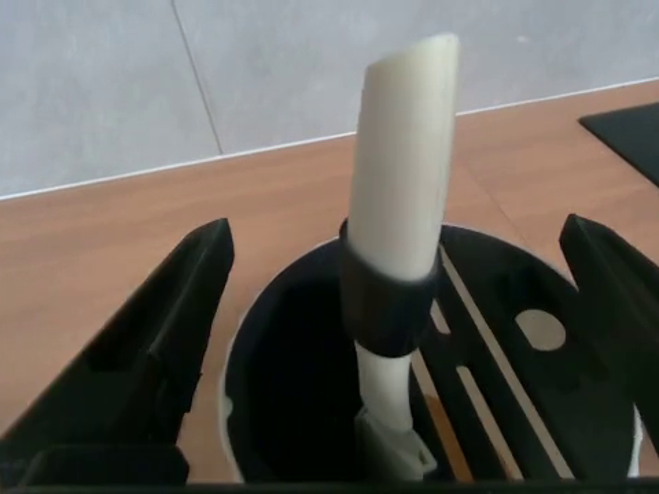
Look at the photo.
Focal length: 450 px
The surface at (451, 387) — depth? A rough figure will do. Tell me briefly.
The surface at (451, 387) appears at a camera distance of 0.15m.

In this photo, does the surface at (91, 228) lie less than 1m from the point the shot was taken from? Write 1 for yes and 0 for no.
1

